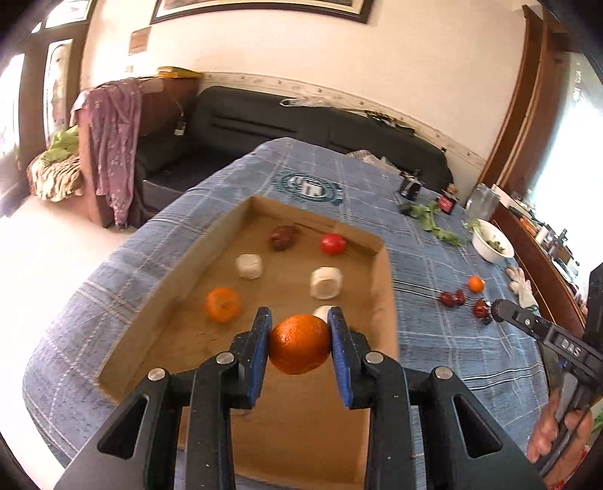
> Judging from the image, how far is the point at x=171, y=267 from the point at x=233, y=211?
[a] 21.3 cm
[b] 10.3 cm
b
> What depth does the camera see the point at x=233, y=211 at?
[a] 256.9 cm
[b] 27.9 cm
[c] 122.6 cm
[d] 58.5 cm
b
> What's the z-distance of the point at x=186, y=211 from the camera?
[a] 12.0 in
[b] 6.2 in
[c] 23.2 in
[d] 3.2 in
a
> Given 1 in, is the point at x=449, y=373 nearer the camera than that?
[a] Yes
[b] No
b
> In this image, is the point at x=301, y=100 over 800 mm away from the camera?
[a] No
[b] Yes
b
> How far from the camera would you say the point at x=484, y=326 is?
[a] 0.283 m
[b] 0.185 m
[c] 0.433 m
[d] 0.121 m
a
